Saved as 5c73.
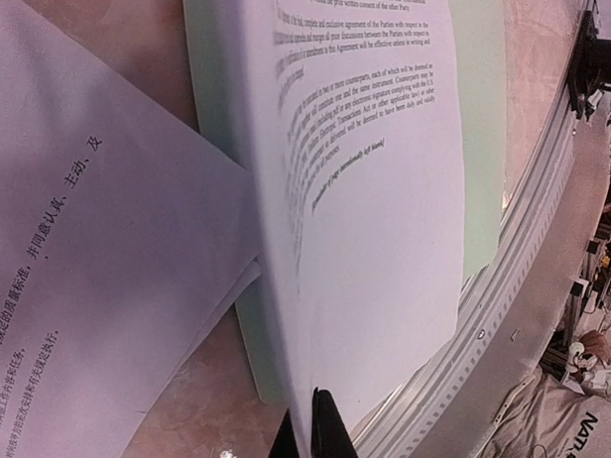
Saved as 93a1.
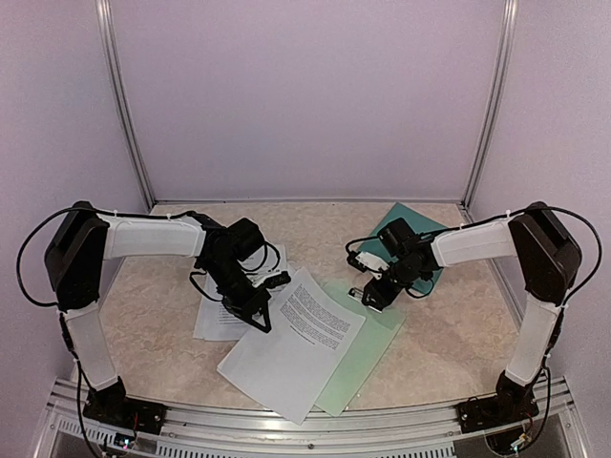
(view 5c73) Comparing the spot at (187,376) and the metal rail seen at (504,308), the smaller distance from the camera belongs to the spot at (187,376).
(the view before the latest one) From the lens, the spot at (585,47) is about 30.9 centimeters away.
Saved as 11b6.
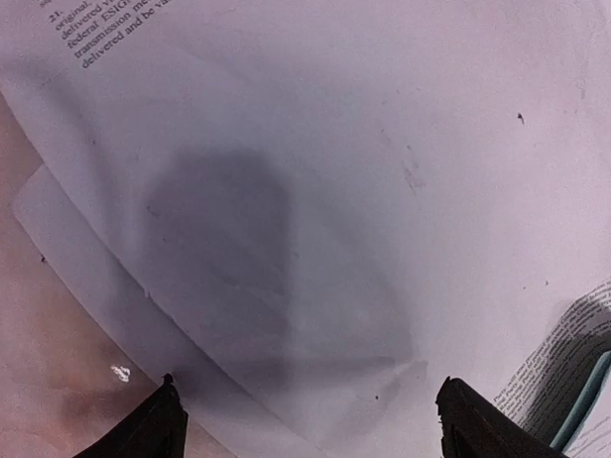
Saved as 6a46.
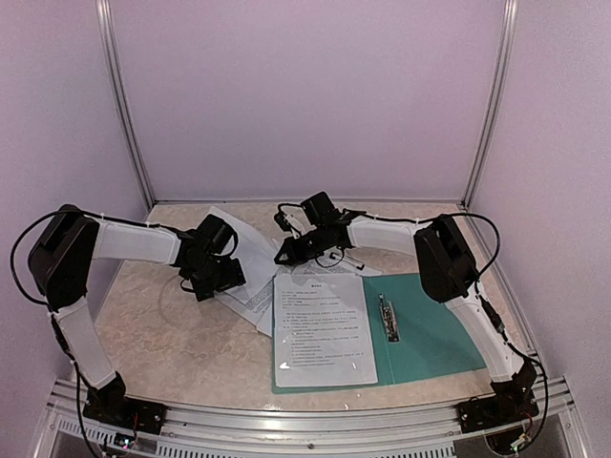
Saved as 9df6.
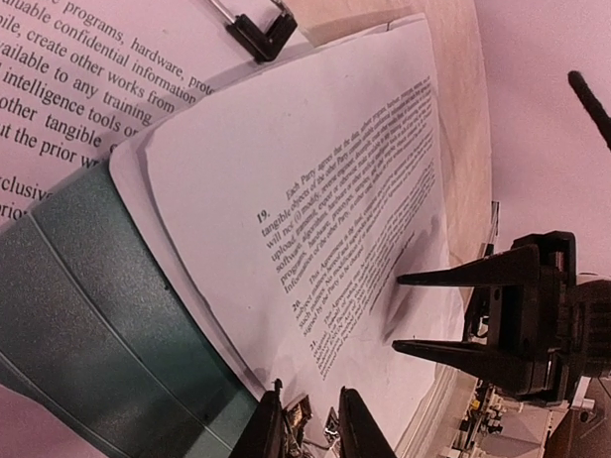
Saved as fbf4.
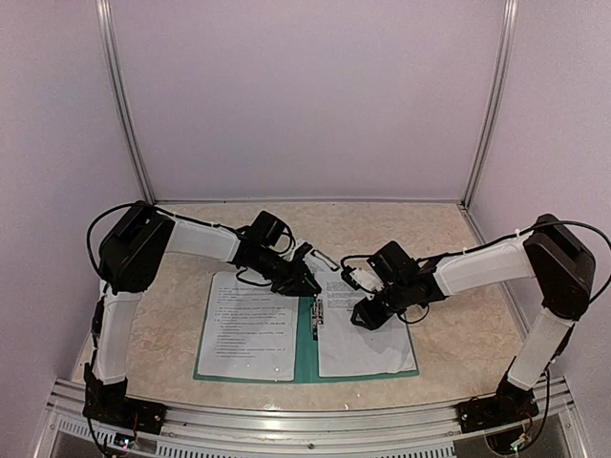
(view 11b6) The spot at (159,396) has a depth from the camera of 8.3 centimeters.
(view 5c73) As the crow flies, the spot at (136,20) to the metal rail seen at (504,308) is 37.8 centimeters.
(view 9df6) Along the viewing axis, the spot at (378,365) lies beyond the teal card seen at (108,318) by 12.8 centimeters.
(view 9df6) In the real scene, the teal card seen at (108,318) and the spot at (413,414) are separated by 30.2 centimeters, point to point.
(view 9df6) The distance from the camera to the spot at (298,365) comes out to 12.1 centimeters.
